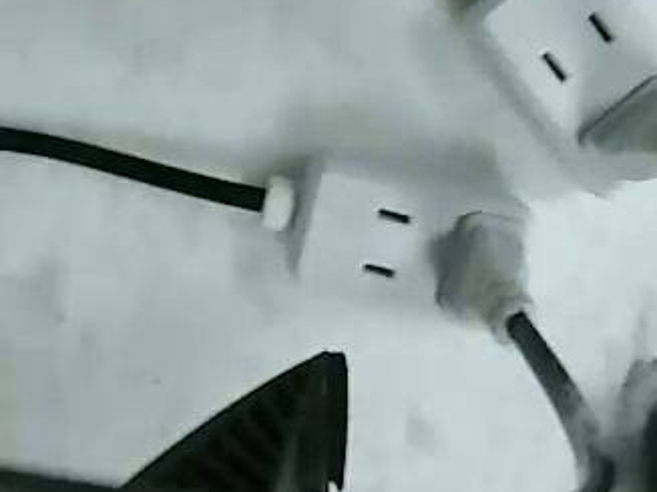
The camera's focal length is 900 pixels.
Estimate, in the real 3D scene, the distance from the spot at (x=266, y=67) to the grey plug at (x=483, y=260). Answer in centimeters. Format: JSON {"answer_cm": 6.2}
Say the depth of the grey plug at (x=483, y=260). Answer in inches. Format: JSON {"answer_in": 7.3}
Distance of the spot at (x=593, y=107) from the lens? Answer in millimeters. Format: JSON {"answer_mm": 185}
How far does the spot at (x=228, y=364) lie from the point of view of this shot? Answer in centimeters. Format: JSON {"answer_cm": 21.6}
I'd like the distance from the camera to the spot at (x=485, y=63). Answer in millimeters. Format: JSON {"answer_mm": 197}
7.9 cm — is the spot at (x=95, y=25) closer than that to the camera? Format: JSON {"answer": false}
